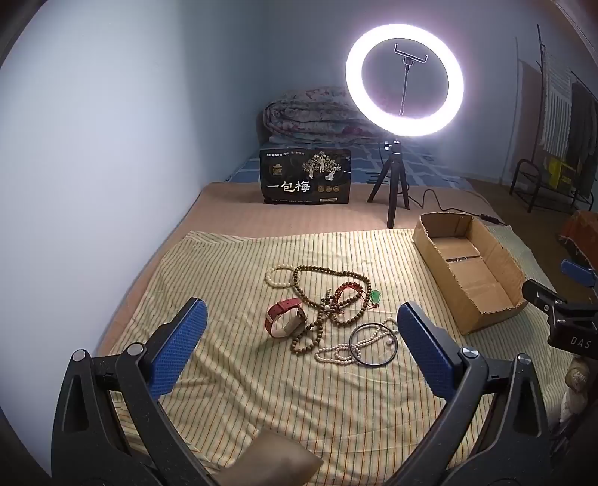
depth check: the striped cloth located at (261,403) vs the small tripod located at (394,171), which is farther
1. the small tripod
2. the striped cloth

1

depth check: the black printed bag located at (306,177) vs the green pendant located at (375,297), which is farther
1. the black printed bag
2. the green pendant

1

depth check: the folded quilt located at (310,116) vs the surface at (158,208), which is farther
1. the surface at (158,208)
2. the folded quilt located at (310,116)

2

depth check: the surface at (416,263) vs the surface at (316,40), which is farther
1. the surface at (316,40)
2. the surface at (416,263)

1

